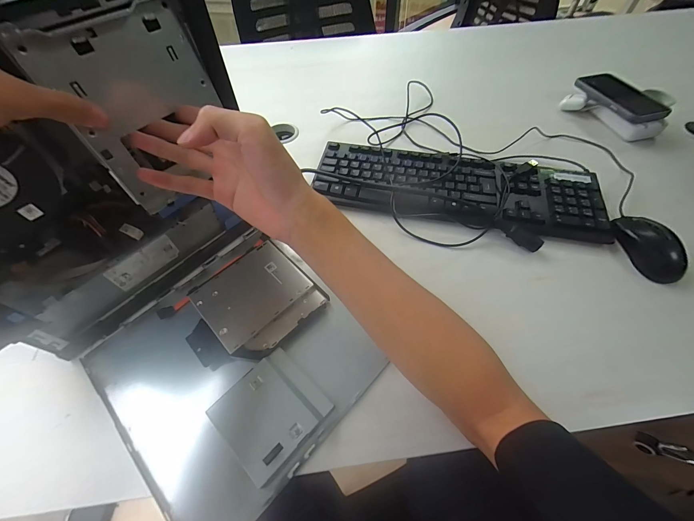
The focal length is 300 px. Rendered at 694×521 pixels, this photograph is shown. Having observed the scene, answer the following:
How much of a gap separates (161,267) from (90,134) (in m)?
0.18

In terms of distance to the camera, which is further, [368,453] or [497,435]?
[368,453]

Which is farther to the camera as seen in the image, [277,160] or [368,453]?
[368,453]

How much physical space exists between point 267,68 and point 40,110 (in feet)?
2.07

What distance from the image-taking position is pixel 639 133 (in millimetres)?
534

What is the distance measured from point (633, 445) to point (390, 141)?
1.13 meters

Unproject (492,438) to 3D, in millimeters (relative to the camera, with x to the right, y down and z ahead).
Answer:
(117, 143, 238)

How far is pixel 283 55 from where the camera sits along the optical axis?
75.5 centimetres

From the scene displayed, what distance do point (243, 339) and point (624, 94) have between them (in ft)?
2.73

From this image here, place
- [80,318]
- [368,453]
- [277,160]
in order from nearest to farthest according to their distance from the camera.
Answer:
[277,160]
[368,453]
[80,318]

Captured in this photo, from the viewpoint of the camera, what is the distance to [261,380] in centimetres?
32.6

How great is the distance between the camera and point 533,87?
69.4 cm

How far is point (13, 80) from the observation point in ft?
0.60

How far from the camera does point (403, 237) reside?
44.9 cm

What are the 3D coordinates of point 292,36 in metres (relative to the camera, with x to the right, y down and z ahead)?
(-0.175, -0.711, 0.943)

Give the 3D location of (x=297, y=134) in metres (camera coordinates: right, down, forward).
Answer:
(-0.099, -0.254, 0.596)

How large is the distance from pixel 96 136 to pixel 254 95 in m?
0.47

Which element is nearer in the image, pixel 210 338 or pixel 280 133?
pixel 210 338

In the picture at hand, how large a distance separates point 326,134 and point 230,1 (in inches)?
22.35

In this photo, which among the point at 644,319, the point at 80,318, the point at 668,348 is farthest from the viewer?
the point at 668,348

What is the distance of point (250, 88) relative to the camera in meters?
0.66

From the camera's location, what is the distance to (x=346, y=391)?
32.3 centimetres

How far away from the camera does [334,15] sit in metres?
0.92
